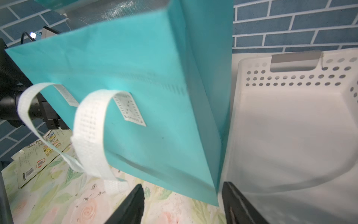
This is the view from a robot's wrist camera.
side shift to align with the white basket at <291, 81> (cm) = right 24.6
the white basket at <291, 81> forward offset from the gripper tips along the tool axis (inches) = 8.9
